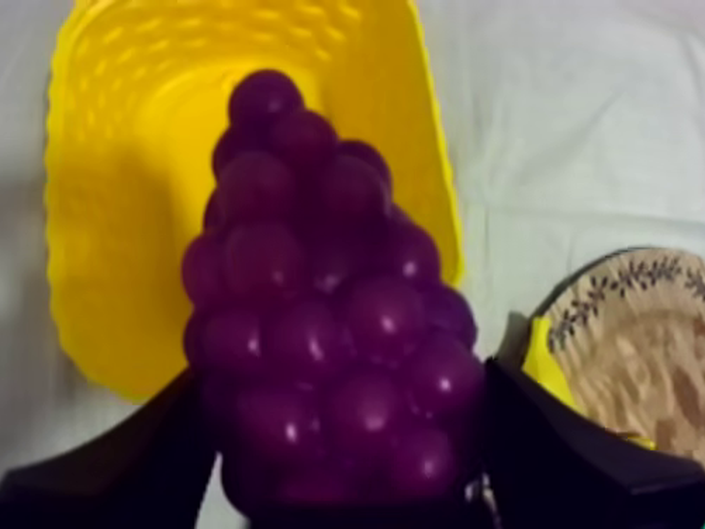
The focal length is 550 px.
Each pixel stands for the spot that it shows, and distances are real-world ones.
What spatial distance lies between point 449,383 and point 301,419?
31 millimetres

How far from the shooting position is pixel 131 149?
12.97 inches

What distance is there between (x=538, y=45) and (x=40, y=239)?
409mm

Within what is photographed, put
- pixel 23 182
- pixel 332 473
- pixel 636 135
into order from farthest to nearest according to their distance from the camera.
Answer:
pixel 636 135, pixel 23 182, pixel 332 473

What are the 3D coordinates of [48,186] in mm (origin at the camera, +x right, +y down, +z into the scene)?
(-141, -37, 223)

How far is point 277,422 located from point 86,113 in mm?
240

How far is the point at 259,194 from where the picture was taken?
112mm

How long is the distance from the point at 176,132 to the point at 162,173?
3.0cm

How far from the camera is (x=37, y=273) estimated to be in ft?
1.046

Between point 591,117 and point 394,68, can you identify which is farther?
point 591,117

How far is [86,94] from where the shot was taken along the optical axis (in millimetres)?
265

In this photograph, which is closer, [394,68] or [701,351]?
[394,68]

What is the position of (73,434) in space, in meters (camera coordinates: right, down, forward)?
(-0.182, 0.112, 0.311)

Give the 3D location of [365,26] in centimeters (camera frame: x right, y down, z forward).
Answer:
(0.8, -13.9, 29.5)

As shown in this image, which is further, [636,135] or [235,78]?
[636,135]

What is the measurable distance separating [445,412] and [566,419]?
0.083ft

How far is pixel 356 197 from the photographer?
11.5cm

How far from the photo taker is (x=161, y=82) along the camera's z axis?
33.9cm

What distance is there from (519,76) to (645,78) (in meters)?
0.141

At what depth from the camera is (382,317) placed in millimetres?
106

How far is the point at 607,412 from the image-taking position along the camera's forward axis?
38.0 cm

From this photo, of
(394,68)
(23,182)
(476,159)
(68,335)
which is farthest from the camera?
(476,159)

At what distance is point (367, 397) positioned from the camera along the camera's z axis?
10.3cm
